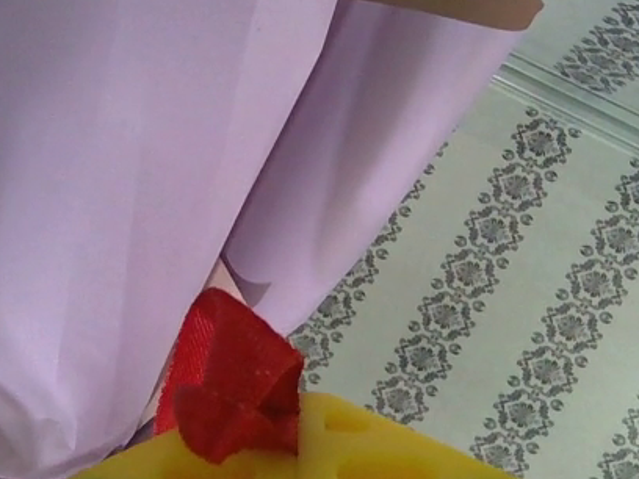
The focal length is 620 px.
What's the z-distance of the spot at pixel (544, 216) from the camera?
~75.3 cm
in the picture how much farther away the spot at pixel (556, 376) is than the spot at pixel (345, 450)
~68.4 cm
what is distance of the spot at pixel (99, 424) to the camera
~13.4 cm
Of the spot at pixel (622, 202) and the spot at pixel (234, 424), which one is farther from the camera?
the spot at pixel (622, 202)
